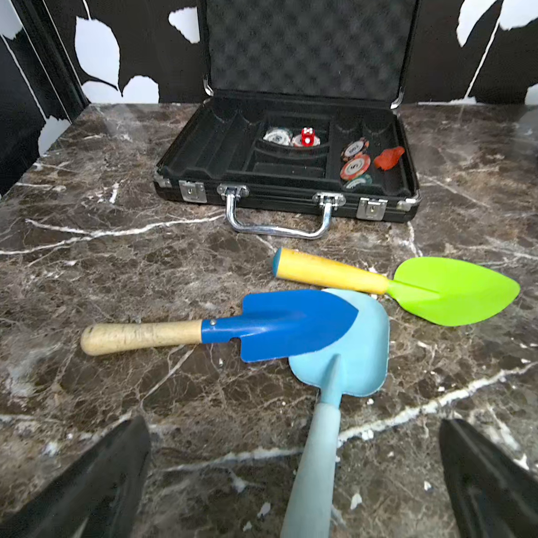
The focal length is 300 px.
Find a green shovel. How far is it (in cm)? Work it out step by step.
Position in the image: (450, 291)
Endpoints: (274, 259), (510, 304)
Size in the image = sqrt((510 - 274)^2 + (304 - 259)^2) = 240 px
Real size ≈ 20.2 cm
Distance from the camera = focal length * real size / size in the image = 300 * 20.2 / 240 = 25.2 cm
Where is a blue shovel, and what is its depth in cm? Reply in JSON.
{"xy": [288, 321], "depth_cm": 23.9}
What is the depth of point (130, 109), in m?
0.518
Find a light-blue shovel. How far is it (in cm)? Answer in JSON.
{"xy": [344, 344], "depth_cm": 22.9}
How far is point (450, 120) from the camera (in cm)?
50.9
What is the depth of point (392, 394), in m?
0.219
